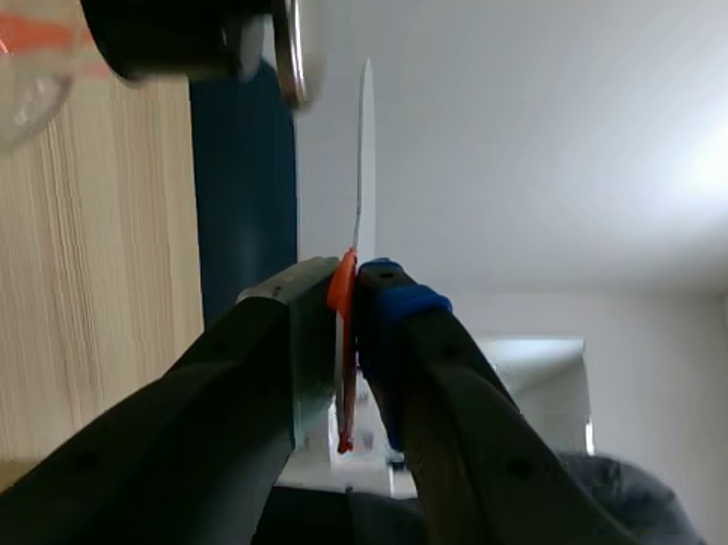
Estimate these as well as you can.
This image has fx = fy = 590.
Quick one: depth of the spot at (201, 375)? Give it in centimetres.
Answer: Close to 7.9 centimetres.
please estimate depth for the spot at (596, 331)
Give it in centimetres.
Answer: 260.5 centimetres or so.
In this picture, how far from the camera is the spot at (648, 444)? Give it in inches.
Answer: Somewhere near 95.8 inches.
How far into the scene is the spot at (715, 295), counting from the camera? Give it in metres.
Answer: Roughly 2.583 metres from the viewpoint.
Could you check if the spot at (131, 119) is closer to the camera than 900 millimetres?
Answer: yep
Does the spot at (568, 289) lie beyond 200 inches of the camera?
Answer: nope
